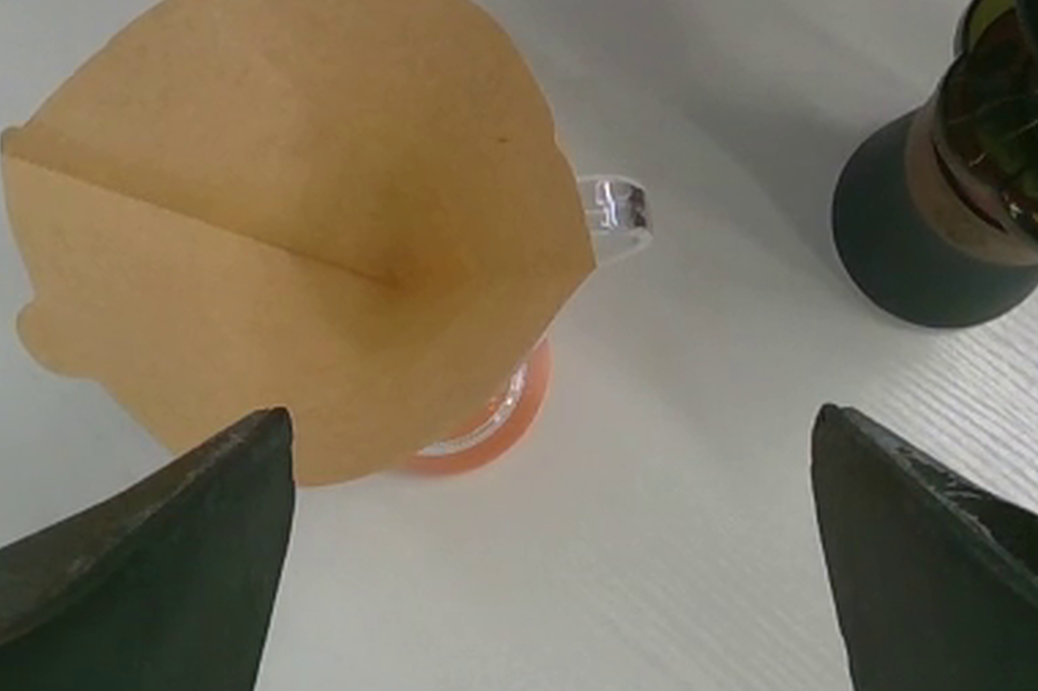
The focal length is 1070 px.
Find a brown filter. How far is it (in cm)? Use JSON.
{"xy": [296, 198], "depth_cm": 25.5}
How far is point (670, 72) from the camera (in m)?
0.459
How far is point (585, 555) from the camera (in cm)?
41.8
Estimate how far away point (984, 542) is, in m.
0.095
